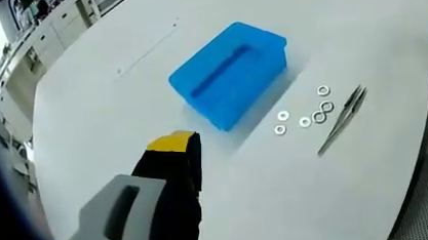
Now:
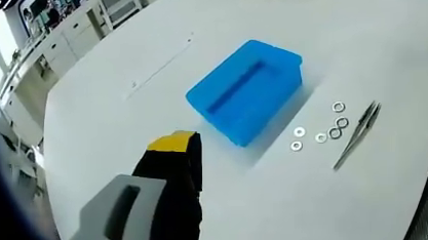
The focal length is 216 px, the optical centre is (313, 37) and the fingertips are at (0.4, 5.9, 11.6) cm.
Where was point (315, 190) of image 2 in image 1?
[299, 176]
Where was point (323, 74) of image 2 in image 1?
[308, 57]
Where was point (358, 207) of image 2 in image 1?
[344, 195]
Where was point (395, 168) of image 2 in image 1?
[382, 155]
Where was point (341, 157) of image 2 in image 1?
[325, 142]
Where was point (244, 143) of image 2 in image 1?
[227, 127]
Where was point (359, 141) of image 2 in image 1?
[345, 125]
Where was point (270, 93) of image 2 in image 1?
[253, 75]
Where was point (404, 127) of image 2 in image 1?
[391, 113]
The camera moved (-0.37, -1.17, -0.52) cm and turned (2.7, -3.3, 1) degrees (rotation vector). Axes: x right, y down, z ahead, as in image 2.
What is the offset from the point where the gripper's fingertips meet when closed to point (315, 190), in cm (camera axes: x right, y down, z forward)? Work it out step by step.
In image 1: (299, 176)
Lens distortion: too large to triangulate
Estimated depth ≈ 21.1 cm
Right of the camera ≈ 0.2 cm
Down from the camera ≈ 18.3 cm
From the fingertips = (right, down, depth) - fingertips = (0.2, 18.3, 21.1) - (0.4, 5.9, 11.6) = (-0.2, 12.4, 9.5) cm
Between the fingers? no
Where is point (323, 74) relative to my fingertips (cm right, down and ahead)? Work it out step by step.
In image 1: (308, 57)
Lens distortion: small
Without the rotation = (308, 57) rotated by (-2.7, 3.3, -1) degrees = (321, 67)
Disparity in y = 67 - 74 = -7 px, too small to triangulate
Estimated depth ≈ 37.3 cm
Right of the camera = (x - centre x) × depth / focal length = (323 - 313) × 37.3 / 216 = 1.7 cm
Down from the camera = (y - centre y) × depth / focal length = (74 - 37) × 37.3 / 216 = 6.4 cm
From the fingertips = (right, down, depth) - fingertips = (1.7, 6.4, 37.3) - (0.4, 5.9, 11.6) = (1.3, 0.5, 25.7) cm
Between the fingers? no
